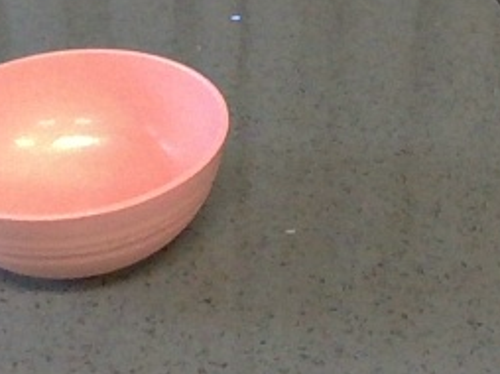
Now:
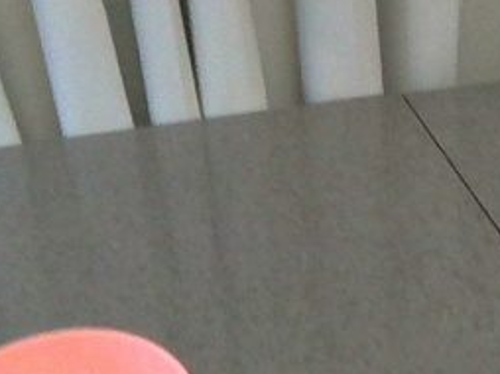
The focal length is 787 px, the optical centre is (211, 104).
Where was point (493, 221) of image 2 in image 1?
out of view
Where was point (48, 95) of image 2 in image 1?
out of view
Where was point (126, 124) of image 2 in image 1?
out of view
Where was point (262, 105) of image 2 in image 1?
out of view
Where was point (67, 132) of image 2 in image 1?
out of view
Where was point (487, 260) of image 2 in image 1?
out of view
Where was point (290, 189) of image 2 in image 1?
out of view
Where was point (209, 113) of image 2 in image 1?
out of view
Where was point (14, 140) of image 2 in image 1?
out of view
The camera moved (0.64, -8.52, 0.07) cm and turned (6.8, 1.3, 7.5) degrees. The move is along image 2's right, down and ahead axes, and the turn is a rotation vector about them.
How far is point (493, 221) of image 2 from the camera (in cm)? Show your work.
Same point in image 1: out of view, so can't triangulate
Depth ~ 52.8 cm
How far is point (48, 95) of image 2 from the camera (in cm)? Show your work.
Same point in image 1: out of view, so can't triangulate
Depth ~ 74.7 cm
